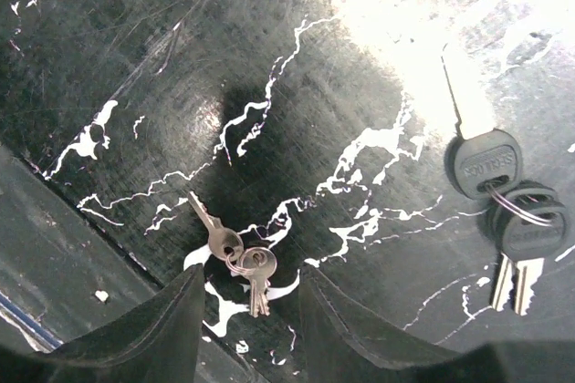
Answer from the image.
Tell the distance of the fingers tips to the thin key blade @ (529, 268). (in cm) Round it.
approximately 11 cm
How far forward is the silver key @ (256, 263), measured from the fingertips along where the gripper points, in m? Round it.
approximately 0.01 m
